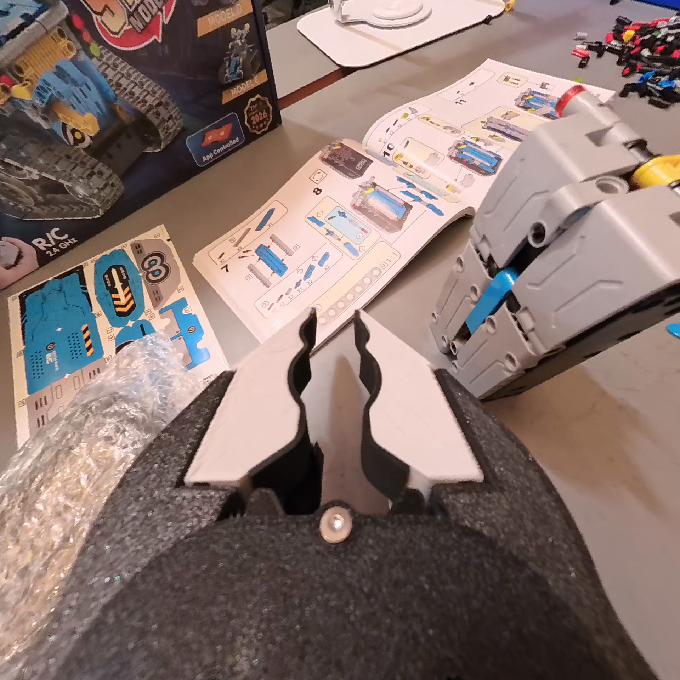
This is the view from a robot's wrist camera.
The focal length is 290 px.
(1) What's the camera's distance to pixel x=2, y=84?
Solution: 16.2 centimetres.
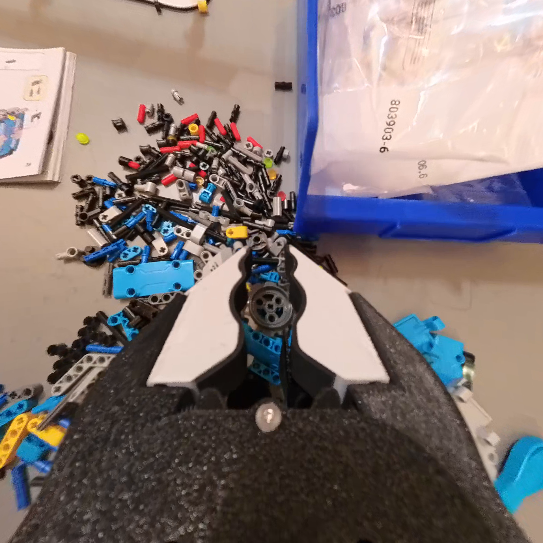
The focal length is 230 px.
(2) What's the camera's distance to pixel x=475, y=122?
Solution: 11.3 centimetres.
